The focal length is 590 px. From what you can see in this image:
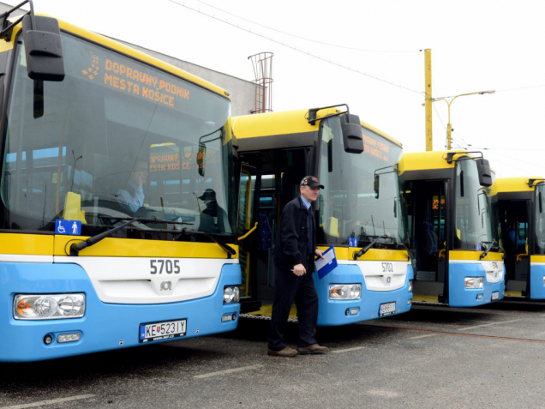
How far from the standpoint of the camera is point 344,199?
7309mm

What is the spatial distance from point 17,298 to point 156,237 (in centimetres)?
132

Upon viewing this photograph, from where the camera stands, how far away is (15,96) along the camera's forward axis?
14.6ft

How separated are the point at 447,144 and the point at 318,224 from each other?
702 inches

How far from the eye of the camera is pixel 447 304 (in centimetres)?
987

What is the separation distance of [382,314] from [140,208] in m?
3.99

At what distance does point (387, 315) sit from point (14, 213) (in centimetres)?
518

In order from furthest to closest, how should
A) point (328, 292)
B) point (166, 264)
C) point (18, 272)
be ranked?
point (328, 292) > point (166, 264) > point (18, 272)

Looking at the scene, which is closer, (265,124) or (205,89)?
(205,89)

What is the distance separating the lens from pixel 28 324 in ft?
14.0

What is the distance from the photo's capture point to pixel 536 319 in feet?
36.2

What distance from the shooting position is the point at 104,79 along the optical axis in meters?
5.06

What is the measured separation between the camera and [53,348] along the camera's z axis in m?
4.38

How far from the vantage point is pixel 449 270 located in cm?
990

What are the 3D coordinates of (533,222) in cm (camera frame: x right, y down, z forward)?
(561, 39, 1262)

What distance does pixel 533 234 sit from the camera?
41.3 ft

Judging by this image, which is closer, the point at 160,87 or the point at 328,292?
the point at 160,87

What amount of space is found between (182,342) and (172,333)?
2.41 m

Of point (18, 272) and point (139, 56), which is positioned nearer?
point (18, 272)

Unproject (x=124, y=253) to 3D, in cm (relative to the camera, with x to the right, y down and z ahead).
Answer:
(-124, 41, 490)

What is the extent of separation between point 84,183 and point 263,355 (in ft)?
10.2

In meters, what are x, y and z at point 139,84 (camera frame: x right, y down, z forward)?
(-1.23, -1.10, 5.39)

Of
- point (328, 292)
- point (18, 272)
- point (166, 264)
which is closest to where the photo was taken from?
point (18, 272)
